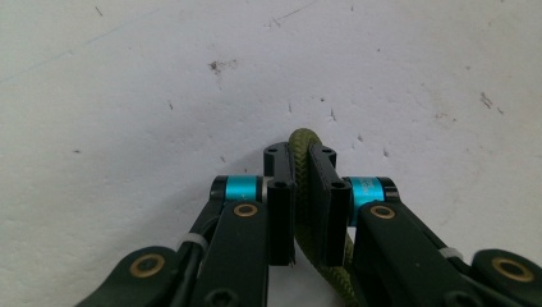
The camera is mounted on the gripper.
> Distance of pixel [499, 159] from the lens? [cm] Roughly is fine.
14 centimeters
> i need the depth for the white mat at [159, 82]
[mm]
121 millimeters
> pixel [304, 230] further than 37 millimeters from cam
yes
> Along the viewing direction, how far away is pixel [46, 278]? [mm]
93 millimeters
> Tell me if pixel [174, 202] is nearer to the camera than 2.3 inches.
no
